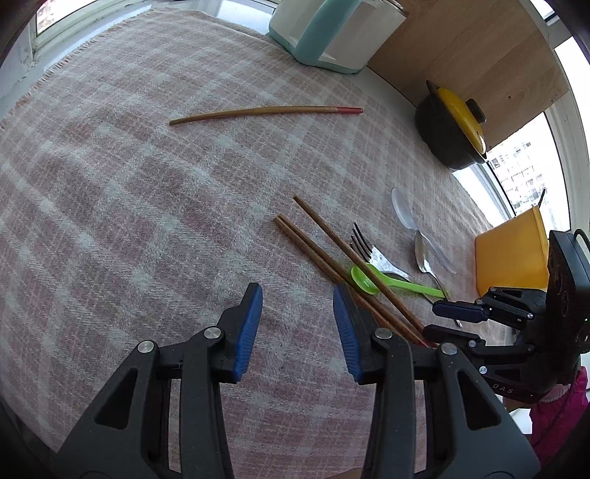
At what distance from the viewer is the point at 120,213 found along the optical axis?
112 mm

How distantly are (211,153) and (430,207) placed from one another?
264 mm

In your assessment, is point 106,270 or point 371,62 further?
point 371,62

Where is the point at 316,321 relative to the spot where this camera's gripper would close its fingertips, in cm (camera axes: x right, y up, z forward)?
(1.5, -2.6, 1.8)

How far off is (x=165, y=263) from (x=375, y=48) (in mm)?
369

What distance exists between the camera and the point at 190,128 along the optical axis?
0.15 metres

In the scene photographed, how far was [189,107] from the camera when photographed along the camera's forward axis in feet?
0.51

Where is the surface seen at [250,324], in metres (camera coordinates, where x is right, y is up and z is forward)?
(-0.019, -0.040, 0.091)

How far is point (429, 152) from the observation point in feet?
1.04

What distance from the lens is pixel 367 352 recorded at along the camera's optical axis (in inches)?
2.75

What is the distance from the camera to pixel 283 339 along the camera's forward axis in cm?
13.5

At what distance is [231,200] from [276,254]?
0.156 ft

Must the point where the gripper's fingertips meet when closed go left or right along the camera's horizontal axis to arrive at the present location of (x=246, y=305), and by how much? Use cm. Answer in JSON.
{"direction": "left", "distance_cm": 2.2}

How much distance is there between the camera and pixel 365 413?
13.9cm

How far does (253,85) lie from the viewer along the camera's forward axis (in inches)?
7.58

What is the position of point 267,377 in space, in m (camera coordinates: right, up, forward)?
(-0.018, -0.092, 0.122)

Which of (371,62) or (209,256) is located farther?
(371,62)

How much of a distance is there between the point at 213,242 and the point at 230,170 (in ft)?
0.18

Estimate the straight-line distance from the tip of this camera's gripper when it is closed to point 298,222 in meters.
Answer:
0.06

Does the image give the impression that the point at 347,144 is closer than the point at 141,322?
No

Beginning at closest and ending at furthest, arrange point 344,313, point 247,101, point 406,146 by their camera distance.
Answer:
point 344,313, point 247,101, point 406,146

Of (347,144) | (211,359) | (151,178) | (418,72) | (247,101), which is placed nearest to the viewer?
(211,359)

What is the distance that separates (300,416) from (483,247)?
0.37m

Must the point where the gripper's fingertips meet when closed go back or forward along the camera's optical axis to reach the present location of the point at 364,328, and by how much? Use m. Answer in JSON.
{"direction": "back", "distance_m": 0.049}

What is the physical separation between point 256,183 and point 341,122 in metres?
0.14

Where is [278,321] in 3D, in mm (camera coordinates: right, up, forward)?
(-11, -56, 137)

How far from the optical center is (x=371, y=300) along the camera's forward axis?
0.546 feet
